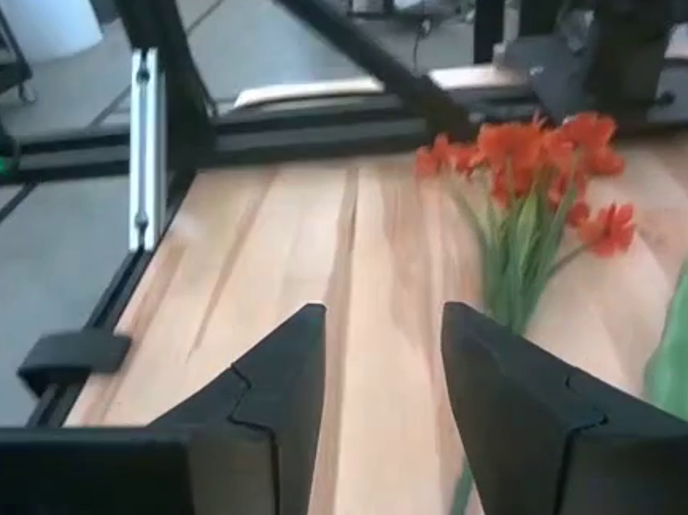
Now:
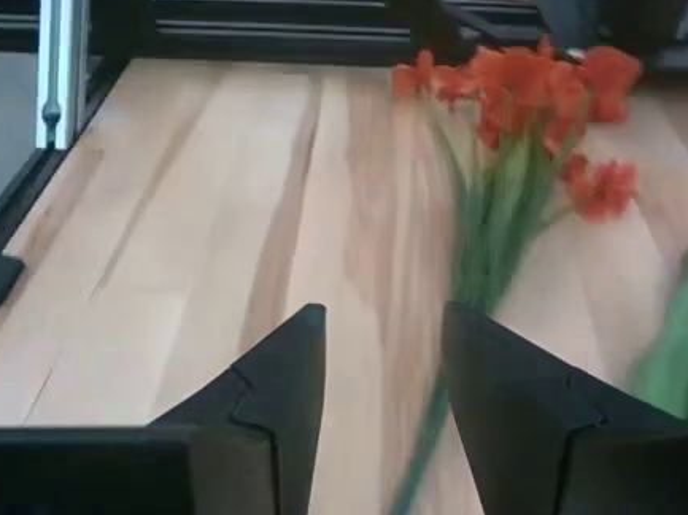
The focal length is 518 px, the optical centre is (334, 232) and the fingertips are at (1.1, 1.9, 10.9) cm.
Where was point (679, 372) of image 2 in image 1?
[685, 373]
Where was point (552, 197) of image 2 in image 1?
[563, 241]
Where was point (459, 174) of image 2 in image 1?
[481, 231]
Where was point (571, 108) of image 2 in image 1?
[566, 165]
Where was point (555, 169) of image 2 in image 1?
[560, 216]
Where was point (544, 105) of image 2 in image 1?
[543, 166]
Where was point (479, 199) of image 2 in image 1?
[498, 249]
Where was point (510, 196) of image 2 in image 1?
[524, 243]
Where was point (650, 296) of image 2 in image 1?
[659, 313]
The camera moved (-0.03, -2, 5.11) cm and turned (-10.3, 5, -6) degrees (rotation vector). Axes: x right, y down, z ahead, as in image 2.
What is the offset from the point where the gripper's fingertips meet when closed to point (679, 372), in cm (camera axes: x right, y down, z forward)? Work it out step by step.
In image 1: (685, 373)
Lens distortion: small
Without the rotation = (685, 373) rotated by (10.3, -5, 6) degrees = (601, 302)
Parallax in x = 601 − 679 = -78 px
Pixels from centre = 601 − 334 = 267 px
Depth = (focal length × move right − pixels from centre × move ahead) / parallax = (518 × (-0.03) − 267 × 5.11) / (-78) = (-15.54 − 1364.37) / (-78) = -1379.91 / (-78) = 17.7 cm
Right of the camera ≈ 11.9 cm
Down from the camera ≈ 4.9 cm
Offset = (right, down, depth) − fingertips = (11.9, 4.9, 17.7) − (1.1, 1.9, 10.9) = (10.8, 3.0, 6.8) cm
If I closed now, would that point be between the fingertips? no
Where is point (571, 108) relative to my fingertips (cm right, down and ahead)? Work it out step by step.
In image 1: (566, 165)
Lens distortion: small
Without the rotation = (566, 165) rotated by (10.3, -5, 6) degrees = (531, 94)
Parallax in x = 531 − 571 = -40 px
Pixels from centre = 531 − 334 = 197 px
Depth = (focal length × move right − pixels from centre × move ahead) / parallax = (518 × (-0.03) − 197 × 5.11) / (-40) = (-15.54 − 1006.67) / (-40) = -1022.21 / (-40) = 25.6 cm
Right of the camera = (x − centre x) × depth / focal length = (571 − 334) × 25.6 / 518 = 11.7 cm
Down from the camera = (y − centre y) × depth / focal length = (108 − 232) × 25.6 / 518 = -6.1 cm
Offset = (right, down, depth) − fingertips = (11.7, -6.1, 25.6) − (1.1, 1.9, 10.9) = (10.6, -8.0, 14.7) cm
If I closed now, would that point be between the fingertips? no
